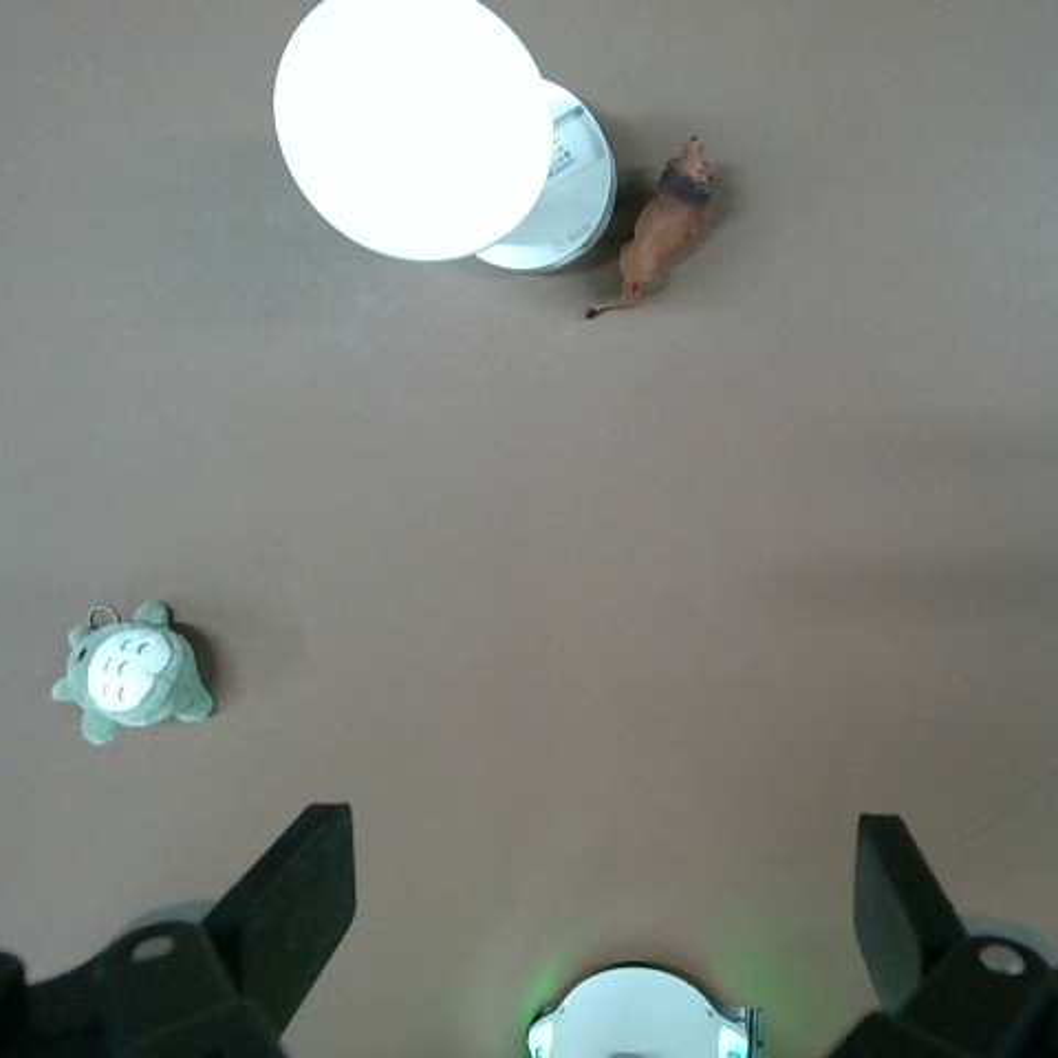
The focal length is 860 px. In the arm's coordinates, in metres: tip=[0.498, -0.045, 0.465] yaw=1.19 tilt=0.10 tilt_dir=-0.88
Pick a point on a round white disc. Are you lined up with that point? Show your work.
Round white disc: pixel (411, 122)
Going straight down, the gripper lands at: (677, 507)
Gap right in the picture ≈ -0.104 m
Gap up in the picture ≈ 0.202 m
Picture right, in the arm's axes = (cos(yaw), sin(yaw)) = (cos(1.19), sin(1.19)) = (0.372, 0.928)
Picture up, in the arm's axes = (-sin(yaw), cos(yaw)) = (-0.928, 0.372)
Move = gap right × picture right + gap up × picture up = -0.104 × (0.372, 0.928) + 0.202 × (-0.928, 0.372) = (-0.226, -0.021) m
Target = tip + move = (0.498, -0.045) + (-0.226, -0.021) = (0.272, -0.066) m
Length of the move = √((-0.226)² + (-0.021)²) = 0.227 m
Lined up (within 0.02 m)? 0.227 ≥ 0.02, so no
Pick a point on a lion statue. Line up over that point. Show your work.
Lion statue: pixel (657, 228)
Going straight down, the gripper lands at: (677, 507)
Gap right in the picture ≈ -0.008 m
Gap up in the picture ≈ 0.184 m
Picture right, in the arm's axes = (cos(yaw), sin(yaw)) = (cos(1.19), sin(1.19)) = (0.372, 0.928)
Picture up, in the arm's axes = (-sin(yaw), cos(yaw)) = (-0.928, 0.372)
Move = gap right × picture right + gap up × picture up = -0.008 × (0.372, 0.928) + 0.184 × (-0.928, 0.372) = (-0.174, 0.061) m
Target = tip + move = (0.498, -0.045) + (-0.174, 0.061) = (0.324, 0.016) m
Length of the move = √((-0.174)² + 0.061²) = 0.184 m
Lined up before moving (within 0.02 m)? 0.184 ≥ 0.02, so no
